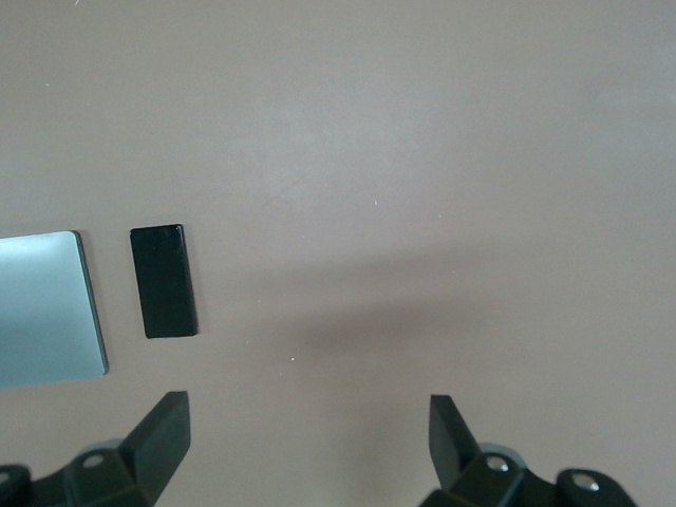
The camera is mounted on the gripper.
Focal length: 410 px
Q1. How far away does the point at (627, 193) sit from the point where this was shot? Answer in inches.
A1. ~21.8 in

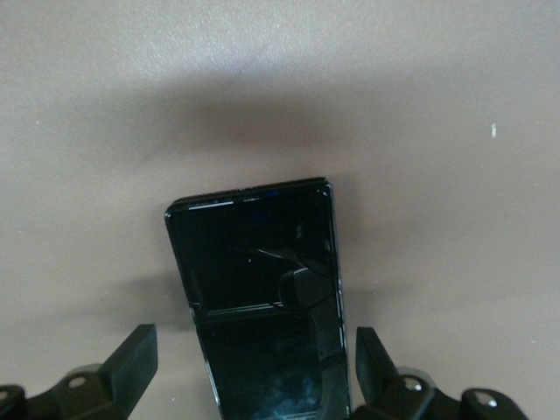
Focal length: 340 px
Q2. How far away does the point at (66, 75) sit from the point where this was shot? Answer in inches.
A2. ~5.0 in

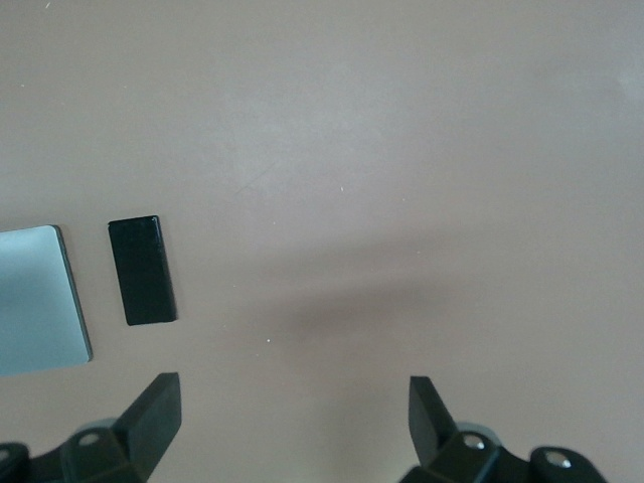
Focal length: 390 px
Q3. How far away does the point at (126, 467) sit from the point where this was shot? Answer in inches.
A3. ~3.5 in

